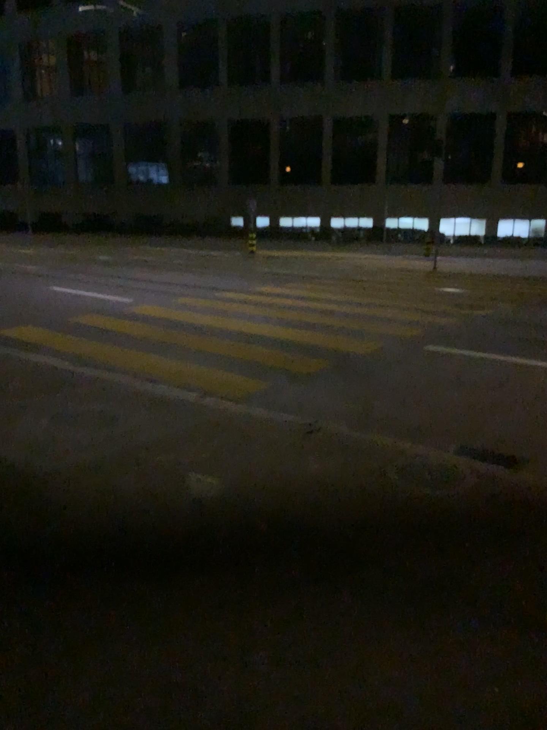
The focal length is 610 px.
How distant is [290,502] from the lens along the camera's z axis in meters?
3.29

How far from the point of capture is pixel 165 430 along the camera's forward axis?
172 inches

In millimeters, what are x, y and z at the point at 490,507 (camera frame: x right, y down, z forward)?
(1126, 779, 3170)

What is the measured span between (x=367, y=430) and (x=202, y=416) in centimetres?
125

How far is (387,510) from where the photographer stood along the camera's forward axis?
3162 mm

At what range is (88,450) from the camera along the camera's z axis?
4000mm

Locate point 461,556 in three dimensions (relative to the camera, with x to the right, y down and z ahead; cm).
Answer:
(84, 88, 271)

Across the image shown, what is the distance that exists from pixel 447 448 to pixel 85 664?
272 centimetres

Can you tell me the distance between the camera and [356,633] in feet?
7.26

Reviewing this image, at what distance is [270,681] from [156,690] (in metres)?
0.37

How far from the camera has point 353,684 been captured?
198 centimetres

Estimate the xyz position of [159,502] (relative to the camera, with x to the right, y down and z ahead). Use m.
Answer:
(-0.60, 0.78, 3.28)

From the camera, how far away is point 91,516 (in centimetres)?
312

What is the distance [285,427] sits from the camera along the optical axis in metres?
4.43

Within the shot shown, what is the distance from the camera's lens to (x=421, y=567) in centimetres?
262
